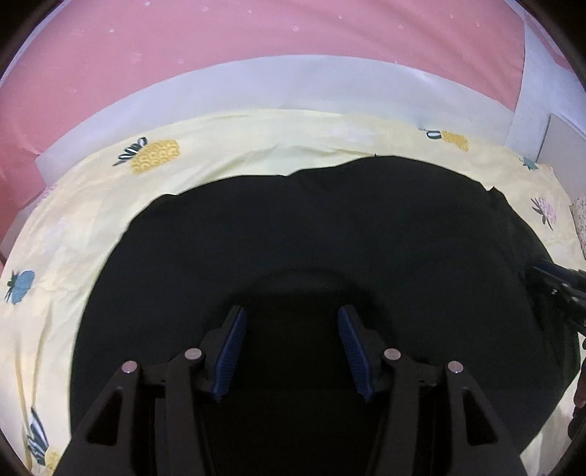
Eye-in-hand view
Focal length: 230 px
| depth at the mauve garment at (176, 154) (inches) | Not visible |
